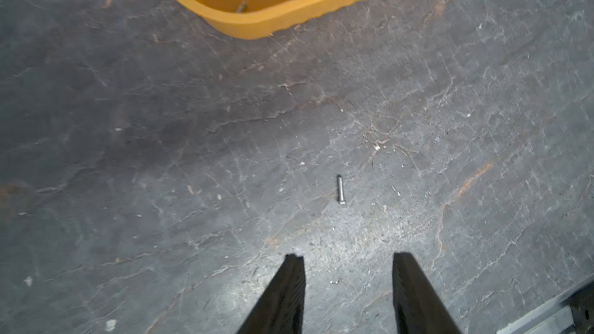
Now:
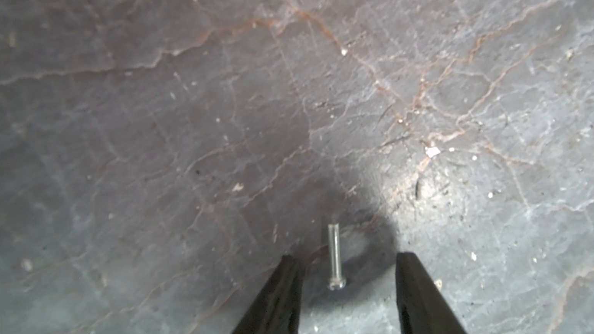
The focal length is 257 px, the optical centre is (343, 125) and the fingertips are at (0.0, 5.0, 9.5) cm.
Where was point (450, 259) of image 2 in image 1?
[388, 195]
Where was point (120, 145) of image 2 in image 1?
[260, 146]
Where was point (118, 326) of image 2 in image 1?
[251, 226]
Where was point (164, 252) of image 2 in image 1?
[272, 191]
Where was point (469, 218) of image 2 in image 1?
[395, 176]
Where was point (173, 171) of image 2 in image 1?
[279, 156]
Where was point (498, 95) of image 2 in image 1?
[400, 125]
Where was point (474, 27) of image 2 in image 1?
[388, 100]
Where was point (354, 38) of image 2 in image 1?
[345, 105]
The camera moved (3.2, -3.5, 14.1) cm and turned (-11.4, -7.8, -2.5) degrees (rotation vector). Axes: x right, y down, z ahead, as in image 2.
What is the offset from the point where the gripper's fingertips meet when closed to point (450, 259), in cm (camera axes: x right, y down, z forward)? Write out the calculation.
Match in image 1: (388, 195)
Lens distortion: small
Corrected for the turn = (388, 195) rotated by (11.4, 7.8, 2.5) degrees = (421, 146)
Shift in y = 146 - 259 = -113 px
Pixels from centre = 146 - 125 = 21 px
Depth = (focal length · move down - pixels from centre · move ahead) / shift = (257 · (-3.5) - 21 · 14.1) / (-113) = (-899.5 - 296.1) / (-113) = -1195.6 / (-113) = 10.6 cm
Right of the camera ≈ 4.4 cm
Down from the camera ≈ 5.2 cm
From the fingertips = (right, down, depth) - fingertips = (4.4, 5.2, 10.6) - (0.0, 5.0, 9.5) = (4.4, 0.2, 1.1) cm
Between the fingers? maybe
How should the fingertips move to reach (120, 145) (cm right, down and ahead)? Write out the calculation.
Match in image 1: (260, 146)
Lens distortion: small
Corrected for the turn = (260, 146) rotated by (11.4, 7.8, 2.5) degrees = (297, 92)
Shift in x = 297 - 120 = 177 px
Pixels from centre = 297 - 343 = -46 px
Depth = (focal length · move right - pixels from centre · move ahead) / shift = (257 · 3.2 - (-46) · 14.1) / 177 = (822.4 - (-648.6)) / 177 = 1471 / 177 = 8.3 cm
Right of the camera = (x - centre x) · depth / focal length = (120 - 343) · 8.3 / 257 = -7.2 cm
Down from the camera = (y - centre y) · depth / focal length = (145 - 125) · 8.3 / 257 = 0.6 cm
From the fingertips = (right, down, depth) - fingertips = (-7.2, 0.6, 8.3) - (0.0, 5.0, 9.5) = (-7.2, -4.4, -1.2) cm
Between the fingers? no
